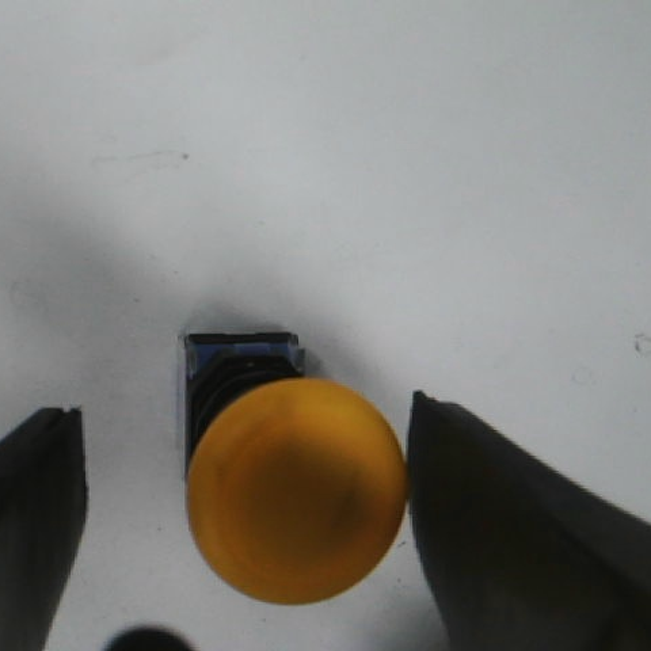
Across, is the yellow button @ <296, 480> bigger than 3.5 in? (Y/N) N.
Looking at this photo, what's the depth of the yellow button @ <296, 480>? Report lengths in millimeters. About 111 mm.
